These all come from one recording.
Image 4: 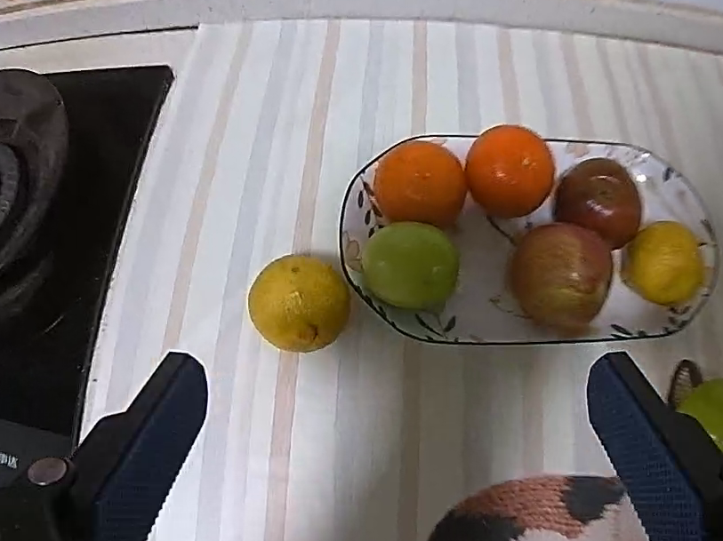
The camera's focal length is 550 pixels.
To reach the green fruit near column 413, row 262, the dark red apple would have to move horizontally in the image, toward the left.
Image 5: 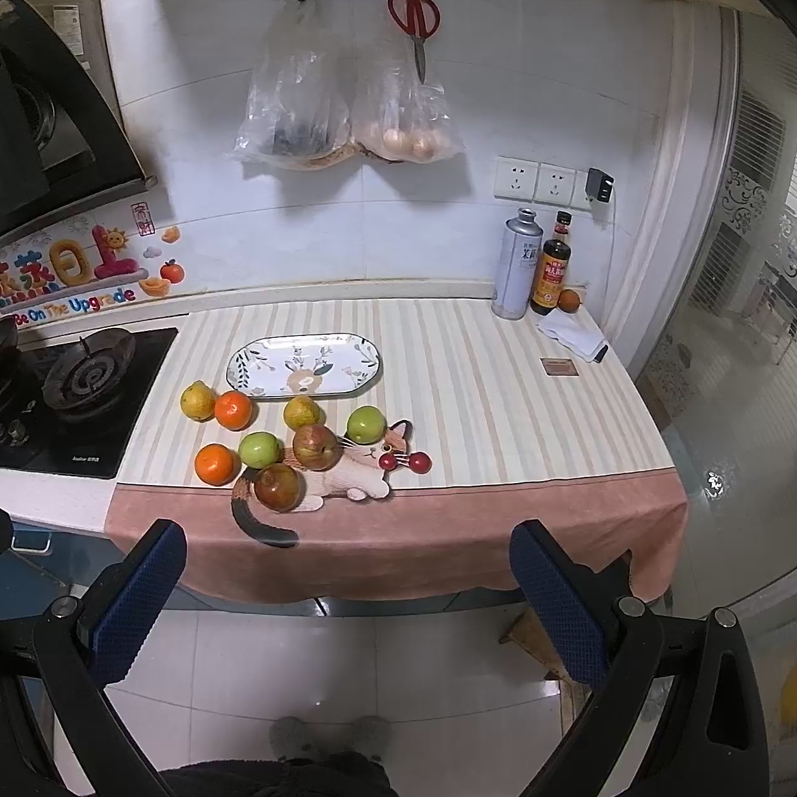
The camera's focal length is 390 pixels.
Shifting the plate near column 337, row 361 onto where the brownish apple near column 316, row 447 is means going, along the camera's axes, 2 centimetres to the left, 14 centimetres down and 18 centimetres back.
